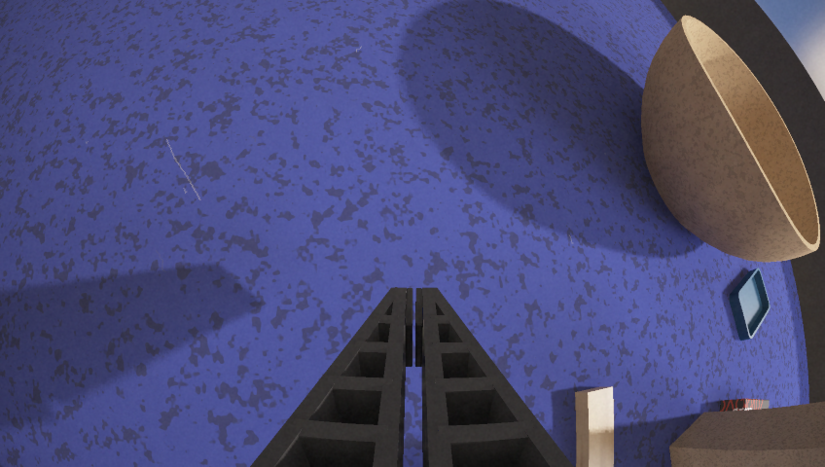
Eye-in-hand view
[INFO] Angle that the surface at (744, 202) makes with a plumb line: 6°
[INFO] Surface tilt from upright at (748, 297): 90°
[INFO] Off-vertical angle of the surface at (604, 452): 90°
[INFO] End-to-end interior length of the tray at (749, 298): 0.067 m
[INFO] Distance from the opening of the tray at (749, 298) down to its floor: 0.008 m
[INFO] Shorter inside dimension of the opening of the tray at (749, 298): 0.038 m
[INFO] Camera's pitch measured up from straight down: 25°
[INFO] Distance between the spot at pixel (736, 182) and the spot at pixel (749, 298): 0.173 m
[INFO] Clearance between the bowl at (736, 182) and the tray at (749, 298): 0.033 m
